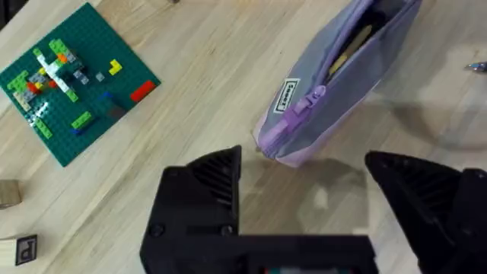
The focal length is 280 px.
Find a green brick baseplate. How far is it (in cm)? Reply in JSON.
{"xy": [72, 84], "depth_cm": 35.8}
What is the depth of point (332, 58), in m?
0.250
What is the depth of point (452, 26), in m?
0.352
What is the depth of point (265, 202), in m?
0.324
